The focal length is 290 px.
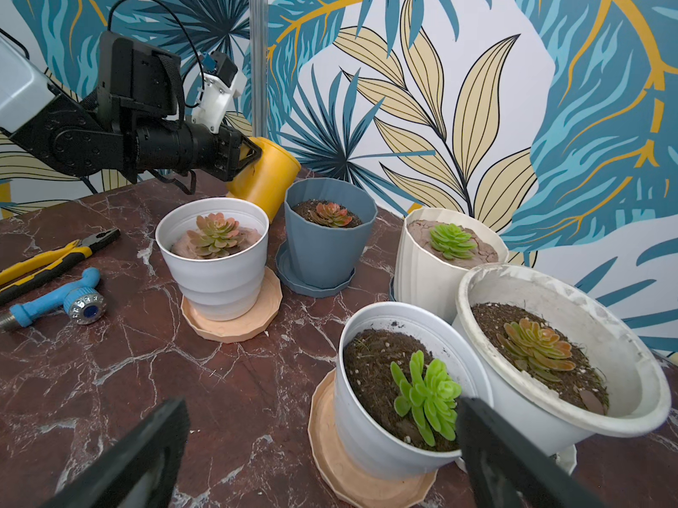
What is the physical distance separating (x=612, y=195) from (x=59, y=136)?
2.393 feet

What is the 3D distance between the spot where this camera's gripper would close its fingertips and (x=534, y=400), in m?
0.221

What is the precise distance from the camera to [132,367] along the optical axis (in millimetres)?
346

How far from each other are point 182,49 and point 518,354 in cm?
80.2

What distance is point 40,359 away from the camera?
33.4 cm

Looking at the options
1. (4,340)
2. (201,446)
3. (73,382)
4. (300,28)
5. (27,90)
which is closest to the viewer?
(27,90)

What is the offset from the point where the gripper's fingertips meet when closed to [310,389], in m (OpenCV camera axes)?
(-0.031, 0.110, 0.265)

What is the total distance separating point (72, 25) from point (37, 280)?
16.30 inches

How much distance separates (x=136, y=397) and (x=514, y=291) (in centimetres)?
46.4

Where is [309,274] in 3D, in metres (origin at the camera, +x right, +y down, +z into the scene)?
(-0.047, 0.029, 0.433)

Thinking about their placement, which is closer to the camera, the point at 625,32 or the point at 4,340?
the point at 4,340

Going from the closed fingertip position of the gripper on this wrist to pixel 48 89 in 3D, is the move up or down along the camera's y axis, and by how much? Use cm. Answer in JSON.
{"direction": "up", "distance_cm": 18.7}

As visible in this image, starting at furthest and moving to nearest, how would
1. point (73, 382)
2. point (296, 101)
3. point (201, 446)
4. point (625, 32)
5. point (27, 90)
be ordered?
point (296, 101) > point (625, 32) > point (73, 382) > point (201, 446) > point (27, 90)

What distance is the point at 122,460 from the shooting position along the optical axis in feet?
0.209

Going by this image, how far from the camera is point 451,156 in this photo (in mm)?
593

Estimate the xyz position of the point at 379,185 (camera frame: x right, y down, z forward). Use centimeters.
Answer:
(9.7, -16.0, 71.4)

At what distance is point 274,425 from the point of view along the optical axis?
0.322m

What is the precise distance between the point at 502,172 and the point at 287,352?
48.8 centimetres

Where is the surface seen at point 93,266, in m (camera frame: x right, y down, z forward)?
(-0.422, 0.020, 0.463)

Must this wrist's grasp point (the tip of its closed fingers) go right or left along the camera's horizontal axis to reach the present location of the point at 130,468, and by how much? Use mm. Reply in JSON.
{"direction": "left", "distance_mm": 44}

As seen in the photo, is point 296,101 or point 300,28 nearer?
point 300,28

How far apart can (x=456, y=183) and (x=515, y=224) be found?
0.437 ft

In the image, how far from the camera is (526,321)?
33.9 centimetres

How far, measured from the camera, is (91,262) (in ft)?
1.540

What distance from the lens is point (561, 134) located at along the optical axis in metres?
0.484

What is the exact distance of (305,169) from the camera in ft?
2.758

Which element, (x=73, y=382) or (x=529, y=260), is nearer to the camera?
(x=73, y=382)
